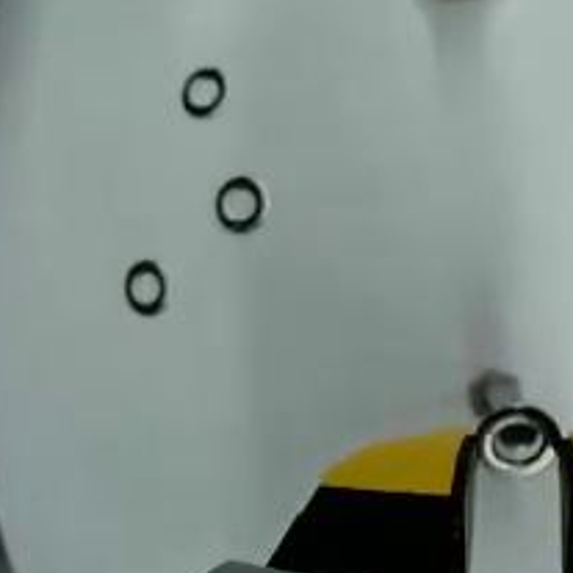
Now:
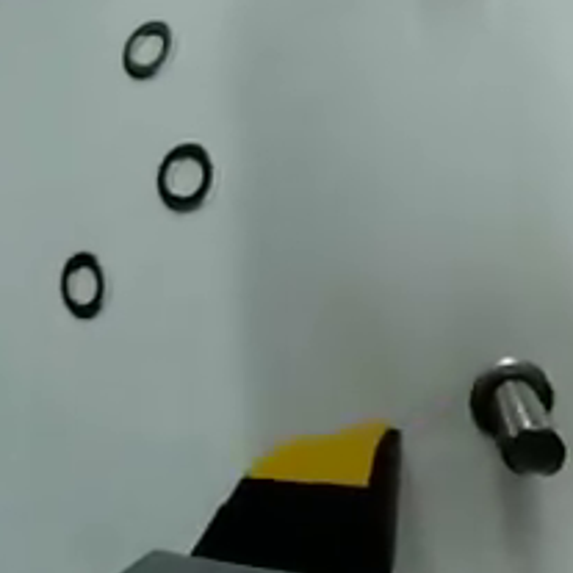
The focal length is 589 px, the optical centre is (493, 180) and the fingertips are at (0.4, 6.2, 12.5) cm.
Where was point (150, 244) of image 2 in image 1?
[206, 259]
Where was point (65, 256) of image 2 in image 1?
[129, 262]
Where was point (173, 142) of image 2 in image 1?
[229, 174]
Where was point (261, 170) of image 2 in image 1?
[299, 203]
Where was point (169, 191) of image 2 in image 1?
[225, 215]
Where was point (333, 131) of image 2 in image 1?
[362, 175]
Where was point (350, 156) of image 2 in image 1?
[375, 197]
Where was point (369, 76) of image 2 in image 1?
[393, 132]
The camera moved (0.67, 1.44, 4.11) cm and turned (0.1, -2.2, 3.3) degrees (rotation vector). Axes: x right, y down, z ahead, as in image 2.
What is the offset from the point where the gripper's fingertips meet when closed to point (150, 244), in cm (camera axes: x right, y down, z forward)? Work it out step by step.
Match in image 1: (206, 259)
Lens distortion: too large to triangulate
Estimated depth ≈ 14.2 cm
Right of the camera ≈ -9.5 cm
Down from the camera ≈ 1.8 cm
Offset = (right, down, depth) - fingertips = (-9.5, 1.8, 14.2) - (0.4, 6.2, 12.5) = (-9.9, -4.4, 1.7) cm
Would closing now pinch that exact spot? no
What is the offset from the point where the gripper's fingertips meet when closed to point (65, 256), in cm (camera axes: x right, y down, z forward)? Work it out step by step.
Match in image 1: (129, 262)
Lens distortion: too large to triangulate
Estimated depth ≈ 14.0 cm
Right of the camera ≈ -12.7 cm
Down from the camera ≈ 2.3 cm
Offset = (right, down, depth) - fingertips = (-12.7, 2.3, 14.0) - (0.4, 6.2, 12.5) = (-13.1, -3.9, 1.5) cm
Would closing now pinch that exact spot? no
